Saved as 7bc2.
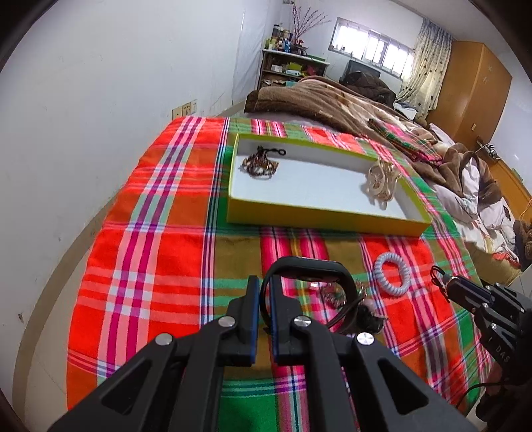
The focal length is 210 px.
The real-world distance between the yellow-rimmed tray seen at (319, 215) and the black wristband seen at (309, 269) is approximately 8.5 cm.
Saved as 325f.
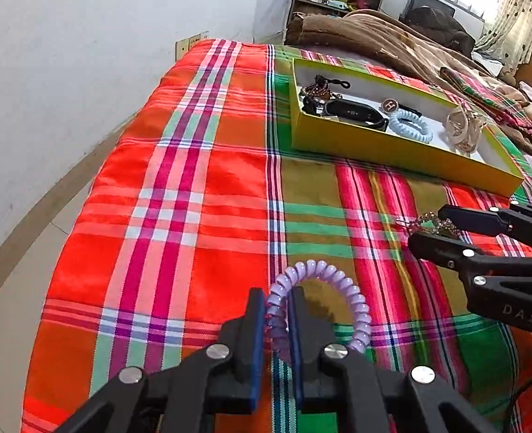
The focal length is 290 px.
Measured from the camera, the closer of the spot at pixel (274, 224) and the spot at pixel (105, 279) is the spot at pixel (105, 279).
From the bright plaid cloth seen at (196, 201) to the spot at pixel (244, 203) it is 3.1 cm.
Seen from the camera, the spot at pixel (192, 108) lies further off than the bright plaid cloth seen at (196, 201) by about 7.2 cm.
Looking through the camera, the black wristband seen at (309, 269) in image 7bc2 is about 12.3 cm away.
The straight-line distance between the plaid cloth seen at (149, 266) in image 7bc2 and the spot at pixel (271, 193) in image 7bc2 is 15.7 cm.
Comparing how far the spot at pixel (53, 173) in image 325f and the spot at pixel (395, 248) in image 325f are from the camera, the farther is the spot at pixel (53, 173) in image 325f.
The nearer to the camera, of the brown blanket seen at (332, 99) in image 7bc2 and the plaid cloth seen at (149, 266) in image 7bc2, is the plaid cloth.
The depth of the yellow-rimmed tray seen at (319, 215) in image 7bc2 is 19.5 cm.
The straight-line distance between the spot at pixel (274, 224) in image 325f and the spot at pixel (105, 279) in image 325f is 10.4 cm.
